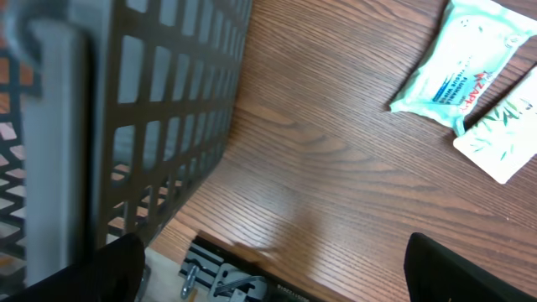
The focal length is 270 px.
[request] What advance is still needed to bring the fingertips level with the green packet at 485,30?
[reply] The green packet at 485,30: 8.4 in.
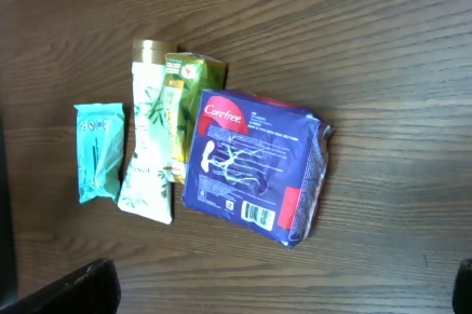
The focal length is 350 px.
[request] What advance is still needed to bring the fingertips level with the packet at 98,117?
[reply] The packet at 98,117: 13.6 in.
